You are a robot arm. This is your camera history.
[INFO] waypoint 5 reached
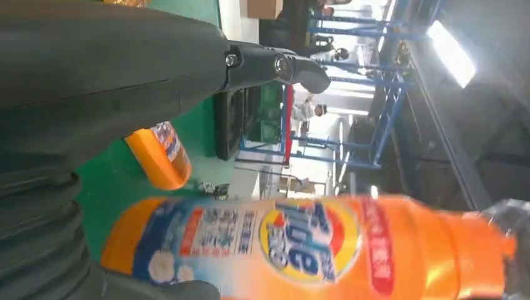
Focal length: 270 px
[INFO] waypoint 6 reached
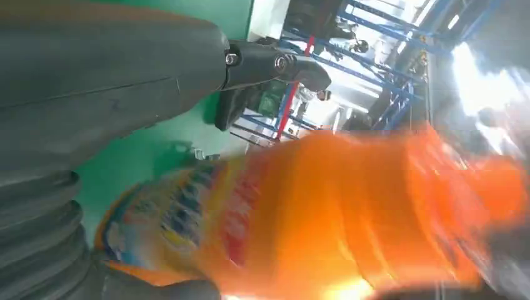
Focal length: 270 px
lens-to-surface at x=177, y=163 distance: 669 mm.
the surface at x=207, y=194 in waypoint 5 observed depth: 779 mm.
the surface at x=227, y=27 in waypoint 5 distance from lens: 800 mm.
